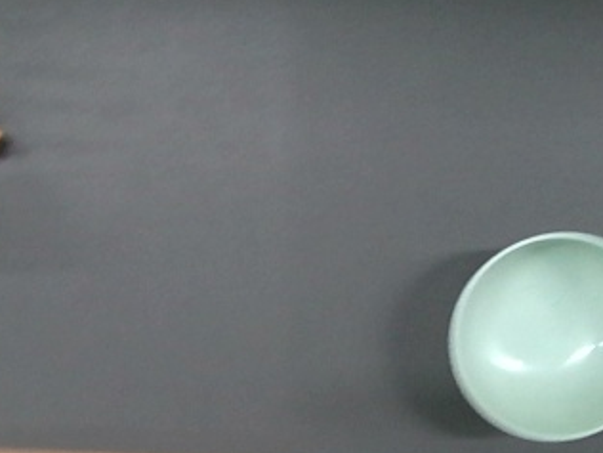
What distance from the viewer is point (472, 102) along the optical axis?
1.752 feet

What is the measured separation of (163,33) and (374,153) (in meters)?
0.173

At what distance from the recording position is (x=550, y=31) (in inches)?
20.99

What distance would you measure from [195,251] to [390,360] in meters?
0.162

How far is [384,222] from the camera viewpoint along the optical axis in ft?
1.756

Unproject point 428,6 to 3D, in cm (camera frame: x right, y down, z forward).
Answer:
(8.6, -15.0, 53.4)

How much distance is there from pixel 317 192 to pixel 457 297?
0.409 ft

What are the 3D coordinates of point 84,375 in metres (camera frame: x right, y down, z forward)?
(-0.163, 0.111, 0.538)

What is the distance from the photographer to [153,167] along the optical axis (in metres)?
0.536

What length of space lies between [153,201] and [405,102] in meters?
0.192

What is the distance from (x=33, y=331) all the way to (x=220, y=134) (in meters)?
0.202

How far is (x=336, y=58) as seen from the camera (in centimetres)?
53.5

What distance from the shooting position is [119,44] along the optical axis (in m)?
0.536

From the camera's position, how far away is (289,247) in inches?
21.10

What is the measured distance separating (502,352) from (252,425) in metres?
0.187

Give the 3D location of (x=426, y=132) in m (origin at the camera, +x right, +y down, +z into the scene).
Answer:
(0.086, -0.064, 0.534)

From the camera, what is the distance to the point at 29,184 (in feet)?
1.762

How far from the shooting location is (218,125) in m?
0.536
